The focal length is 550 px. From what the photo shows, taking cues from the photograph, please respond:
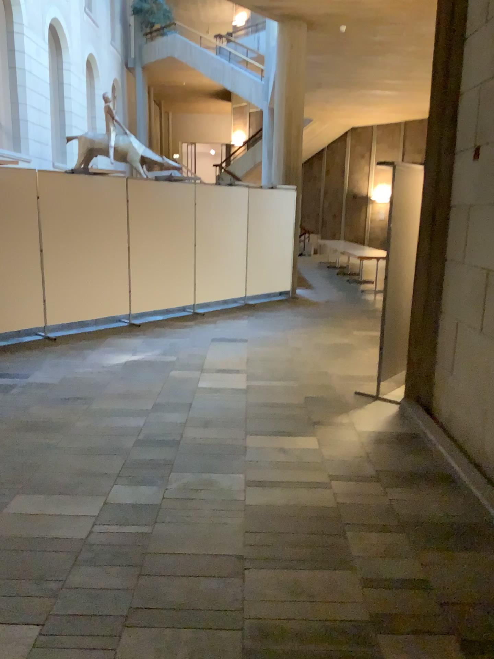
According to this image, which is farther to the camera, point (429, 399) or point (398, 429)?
point (429, 399)

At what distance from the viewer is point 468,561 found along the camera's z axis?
2.49 meters

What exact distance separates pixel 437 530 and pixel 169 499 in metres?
1.40

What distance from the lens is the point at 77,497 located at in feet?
9.72

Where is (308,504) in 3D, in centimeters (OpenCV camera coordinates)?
(34, 99, 296)

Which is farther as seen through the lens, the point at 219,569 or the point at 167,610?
the point at 219,569

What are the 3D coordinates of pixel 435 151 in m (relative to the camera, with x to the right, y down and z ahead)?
(1.39, -1.26, 4.03)

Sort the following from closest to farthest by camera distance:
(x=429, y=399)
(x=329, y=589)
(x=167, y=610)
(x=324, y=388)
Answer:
1. (x=167, y=610)
2. (x=329, y=589)
3. (x=429, y=399)
4. (x=324, y=388)

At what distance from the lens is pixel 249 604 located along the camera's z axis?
7.17 ft

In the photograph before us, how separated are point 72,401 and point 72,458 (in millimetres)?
921

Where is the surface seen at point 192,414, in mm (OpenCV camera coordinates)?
(-403, 701, 4152)

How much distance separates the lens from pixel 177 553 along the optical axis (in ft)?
8.24

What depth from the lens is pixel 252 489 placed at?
3.12 meters

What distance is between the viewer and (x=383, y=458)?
353 centimetres

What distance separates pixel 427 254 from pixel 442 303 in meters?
0.39

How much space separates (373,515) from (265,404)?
1646mm

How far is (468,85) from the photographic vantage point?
147 inches

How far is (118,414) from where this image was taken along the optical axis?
4.10 meters

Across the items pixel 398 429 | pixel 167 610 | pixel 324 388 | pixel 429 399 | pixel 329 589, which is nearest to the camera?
pixel 167 610

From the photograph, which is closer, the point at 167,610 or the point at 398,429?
the point at 167,610

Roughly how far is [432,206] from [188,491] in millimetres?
2701

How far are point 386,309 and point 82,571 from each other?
128 inches

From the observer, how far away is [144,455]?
11.4 ft
